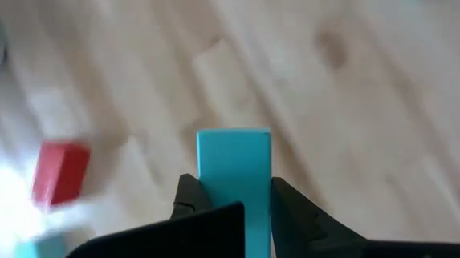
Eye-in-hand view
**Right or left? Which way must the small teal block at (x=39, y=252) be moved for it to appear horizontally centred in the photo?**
right

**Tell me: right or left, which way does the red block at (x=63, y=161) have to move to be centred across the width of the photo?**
right

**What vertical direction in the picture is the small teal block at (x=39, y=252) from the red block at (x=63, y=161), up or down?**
down

